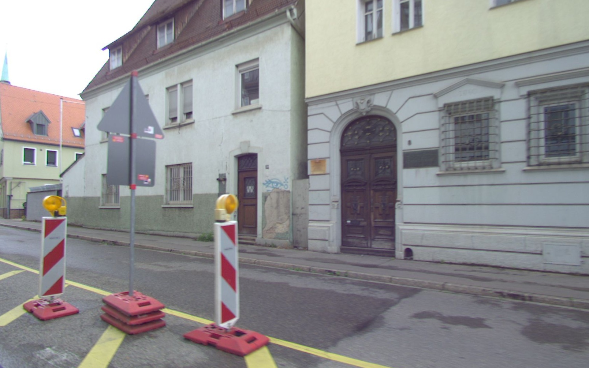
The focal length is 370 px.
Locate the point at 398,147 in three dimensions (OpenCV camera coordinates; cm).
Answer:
(268, -91, 948)

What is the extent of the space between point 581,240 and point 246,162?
979 centimetres

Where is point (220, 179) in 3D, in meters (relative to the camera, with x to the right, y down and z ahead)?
(-2.63, -0.17, 12.91)

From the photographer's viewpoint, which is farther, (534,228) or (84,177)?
(84,177)

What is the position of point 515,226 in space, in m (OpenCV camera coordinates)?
(4.66, 0.89, 7.81)

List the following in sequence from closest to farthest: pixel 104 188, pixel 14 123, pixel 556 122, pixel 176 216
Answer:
pixel 556 122
pixel 176 216
pixel 104 188
pixel 14 123

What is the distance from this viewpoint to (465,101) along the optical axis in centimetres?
850

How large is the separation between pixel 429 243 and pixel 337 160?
3347 mm

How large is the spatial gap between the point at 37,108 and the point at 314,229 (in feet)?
126

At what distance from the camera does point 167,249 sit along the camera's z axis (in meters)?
11.0

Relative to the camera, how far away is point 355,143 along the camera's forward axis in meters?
10.3

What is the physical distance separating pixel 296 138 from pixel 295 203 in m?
2.00

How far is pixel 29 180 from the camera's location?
33.2 meters

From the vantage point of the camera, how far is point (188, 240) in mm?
12932

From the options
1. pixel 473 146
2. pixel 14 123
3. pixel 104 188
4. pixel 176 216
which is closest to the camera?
pixel 473 146

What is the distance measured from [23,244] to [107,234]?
330cm

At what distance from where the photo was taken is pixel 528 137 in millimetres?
7746

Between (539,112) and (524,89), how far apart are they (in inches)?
22.1

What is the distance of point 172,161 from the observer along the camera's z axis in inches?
578

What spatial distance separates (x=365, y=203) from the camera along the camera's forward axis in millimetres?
10094

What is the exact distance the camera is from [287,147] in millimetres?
11232

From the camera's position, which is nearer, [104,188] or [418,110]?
[418,110]

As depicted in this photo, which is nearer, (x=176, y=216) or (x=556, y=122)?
(x=556, y=122)
